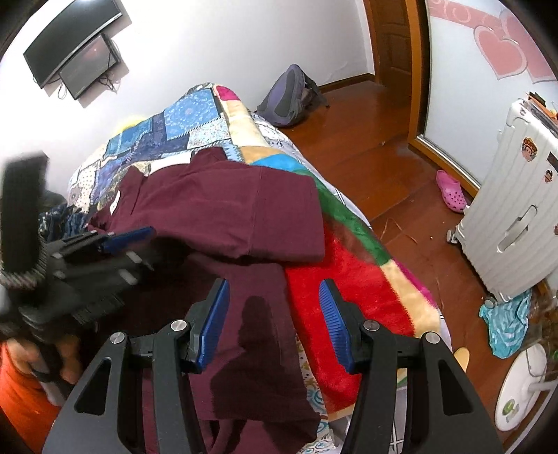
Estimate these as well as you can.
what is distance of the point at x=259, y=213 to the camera 167 mm.
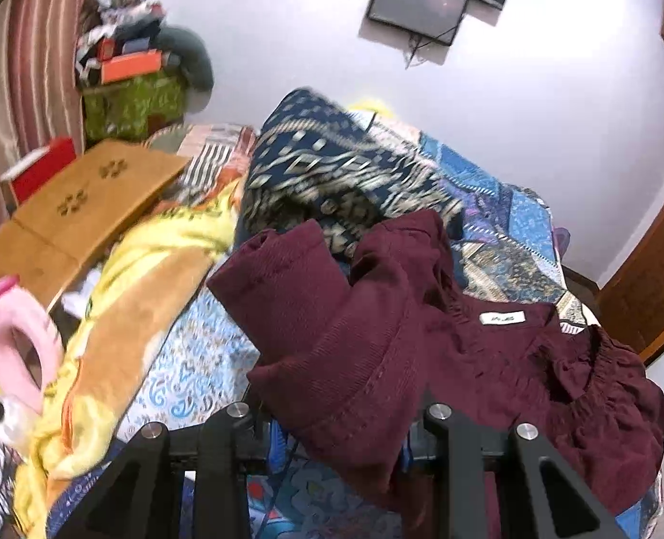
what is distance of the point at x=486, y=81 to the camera 1051 mm.
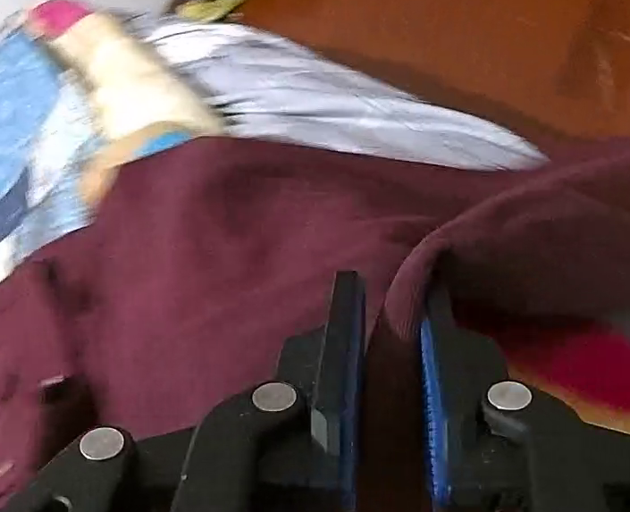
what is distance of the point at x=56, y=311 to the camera 263 mm.
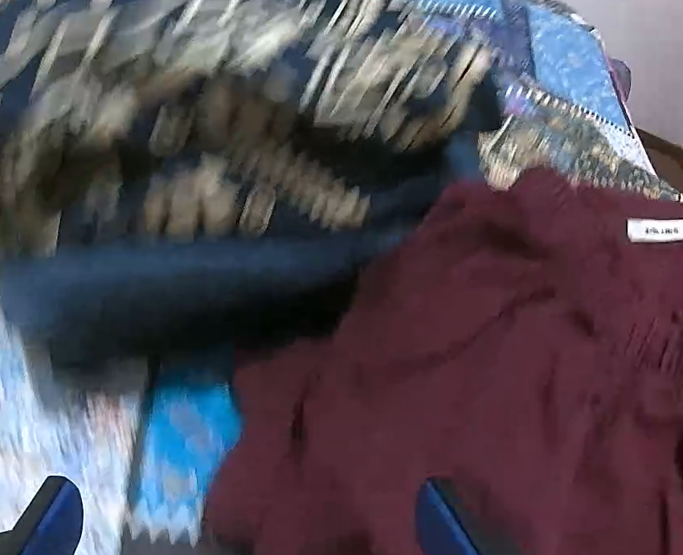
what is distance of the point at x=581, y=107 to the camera 601 mm.
